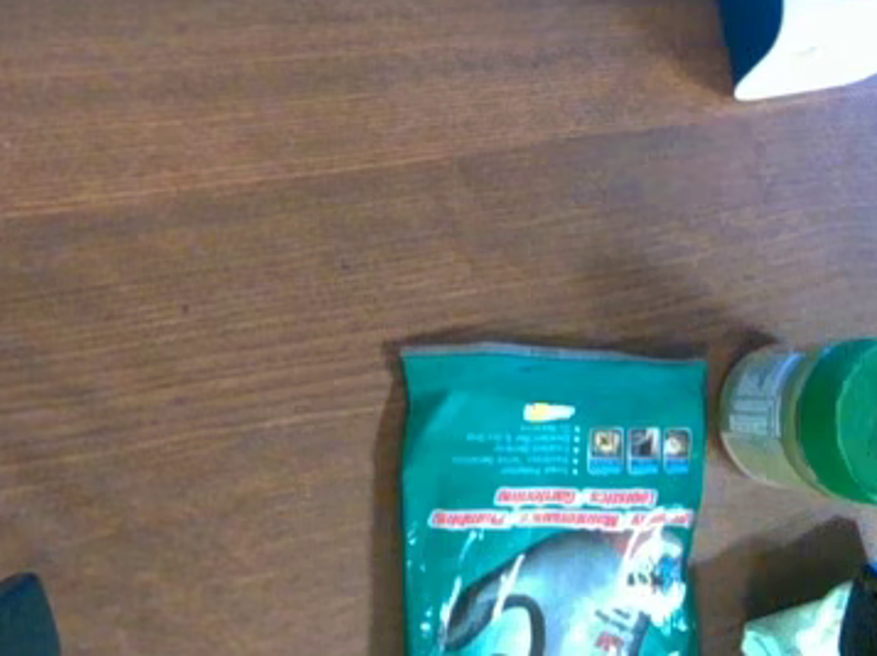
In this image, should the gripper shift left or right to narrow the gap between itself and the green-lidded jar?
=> right
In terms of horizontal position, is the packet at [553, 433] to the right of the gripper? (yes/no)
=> Yes
